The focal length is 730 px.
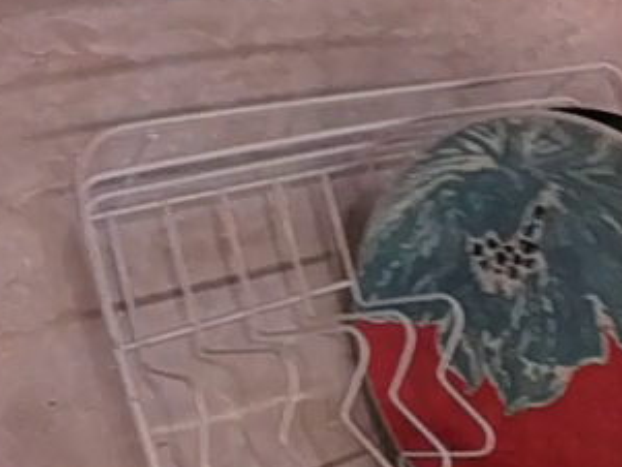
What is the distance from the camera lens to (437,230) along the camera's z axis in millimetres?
358

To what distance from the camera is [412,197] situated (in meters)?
0.36

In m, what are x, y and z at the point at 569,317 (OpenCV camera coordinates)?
(0.116, 0.038, 0.314)

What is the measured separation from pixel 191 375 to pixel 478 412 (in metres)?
0.15

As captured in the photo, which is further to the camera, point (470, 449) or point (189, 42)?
point (189, 42)

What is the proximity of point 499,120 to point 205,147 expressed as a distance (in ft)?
0.53

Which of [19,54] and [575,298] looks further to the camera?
[19,54]

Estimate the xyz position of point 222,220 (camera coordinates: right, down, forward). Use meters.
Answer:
(-0.047, -0.007, 0.386)

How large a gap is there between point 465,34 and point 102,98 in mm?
256

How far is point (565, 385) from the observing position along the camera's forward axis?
1.051 ft

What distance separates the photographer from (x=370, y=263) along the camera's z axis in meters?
0.38

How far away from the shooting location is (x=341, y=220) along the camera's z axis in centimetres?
41.8

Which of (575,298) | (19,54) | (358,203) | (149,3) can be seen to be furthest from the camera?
(358,203)

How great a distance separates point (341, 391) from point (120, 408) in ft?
0.41

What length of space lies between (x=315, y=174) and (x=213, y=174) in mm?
61

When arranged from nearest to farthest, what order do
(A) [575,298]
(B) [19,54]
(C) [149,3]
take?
(A) [575,298] < (B) [19,54] < (C) [149,3]

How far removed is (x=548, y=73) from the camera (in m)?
0.52

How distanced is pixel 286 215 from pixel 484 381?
139 mm

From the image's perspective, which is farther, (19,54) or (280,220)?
(280,220)

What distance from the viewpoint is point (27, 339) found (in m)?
0.33

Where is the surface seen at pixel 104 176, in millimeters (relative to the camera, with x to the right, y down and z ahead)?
(-105, -28, 361)

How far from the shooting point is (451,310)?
364mm

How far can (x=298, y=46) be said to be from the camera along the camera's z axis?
0.42 meters
